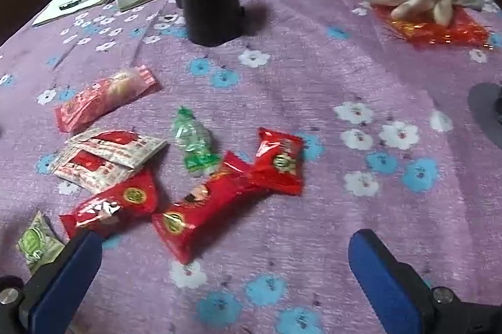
**Hey, how wide's the red snack packet at x=277, y=159 in cm?**
2.8 cm

**For the log: distance between the red snack packet at x=277, y=159 and the green packet at x=37, y=243 in cm?**
16.1 cm

